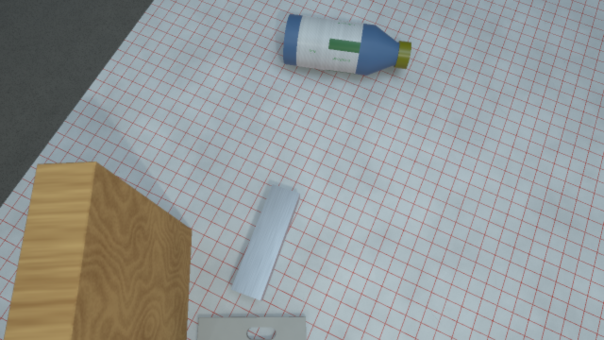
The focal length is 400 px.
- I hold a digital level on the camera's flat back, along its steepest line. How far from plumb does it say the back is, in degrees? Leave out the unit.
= 70
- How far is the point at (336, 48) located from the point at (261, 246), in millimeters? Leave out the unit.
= 224
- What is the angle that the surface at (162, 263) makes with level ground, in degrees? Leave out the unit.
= 90
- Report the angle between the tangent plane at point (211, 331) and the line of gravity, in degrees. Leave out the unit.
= 90
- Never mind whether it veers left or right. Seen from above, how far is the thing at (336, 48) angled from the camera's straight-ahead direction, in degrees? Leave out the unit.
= 79
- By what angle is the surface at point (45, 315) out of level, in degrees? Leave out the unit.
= 0
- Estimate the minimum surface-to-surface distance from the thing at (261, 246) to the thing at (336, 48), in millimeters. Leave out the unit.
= 145
